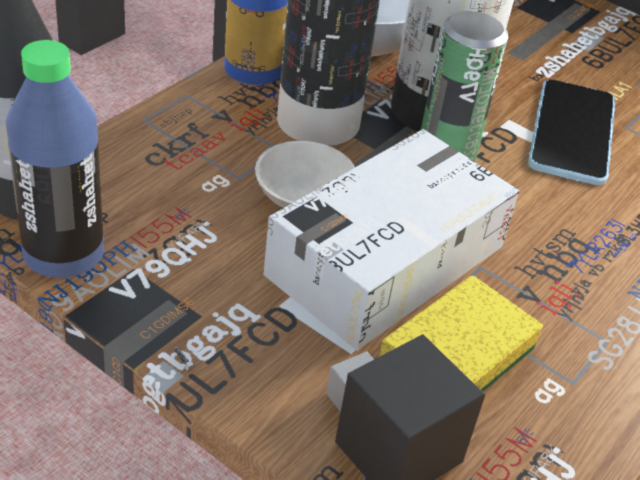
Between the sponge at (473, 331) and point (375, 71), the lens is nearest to the sponge at (473, 331).
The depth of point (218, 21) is 92.0 in.
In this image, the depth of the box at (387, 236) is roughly 29.1 in.
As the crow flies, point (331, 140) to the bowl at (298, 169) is 2.1 in.
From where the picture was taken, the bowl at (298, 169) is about 34.3 in away.
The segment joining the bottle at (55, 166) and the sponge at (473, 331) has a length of 12.2 in.
